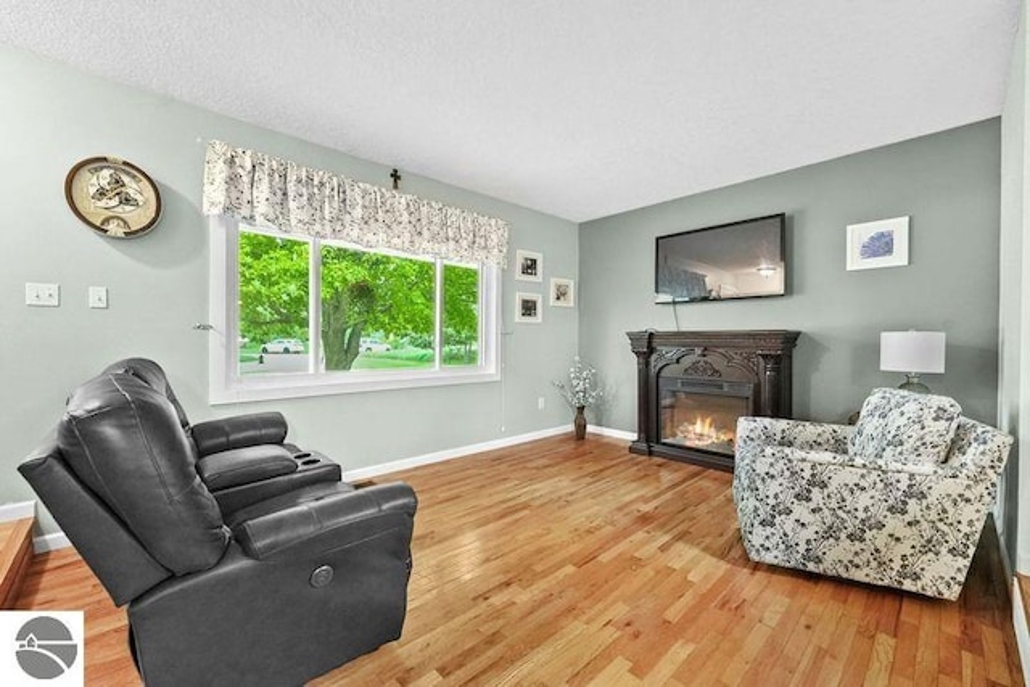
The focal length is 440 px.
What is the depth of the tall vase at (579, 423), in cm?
482.8
